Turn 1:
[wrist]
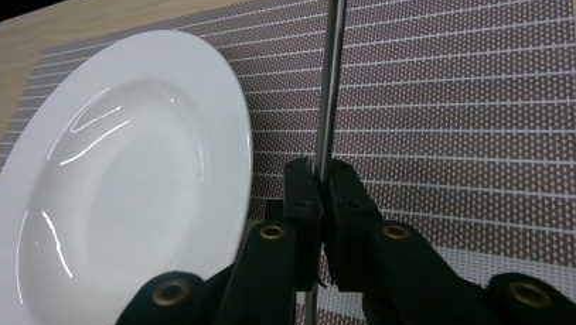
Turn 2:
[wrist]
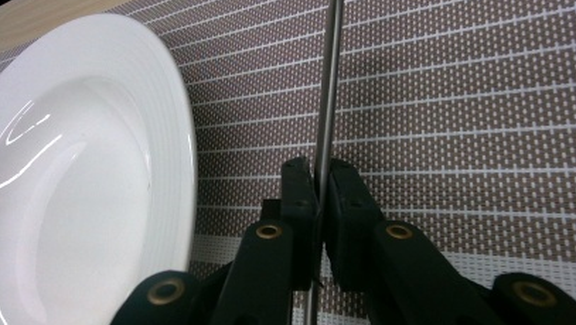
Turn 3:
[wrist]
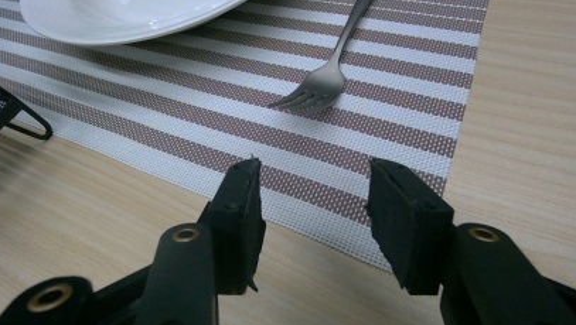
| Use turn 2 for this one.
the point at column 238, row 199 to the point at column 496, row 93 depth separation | 3.2cm |
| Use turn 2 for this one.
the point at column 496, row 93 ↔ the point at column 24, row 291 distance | 23.8cm |
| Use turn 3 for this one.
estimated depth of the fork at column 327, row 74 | 17.8cm |
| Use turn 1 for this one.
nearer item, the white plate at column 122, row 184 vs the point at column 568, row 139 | the point at column 568, row 139 |
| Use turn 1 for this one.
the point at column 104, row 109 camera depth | 21.5cm |
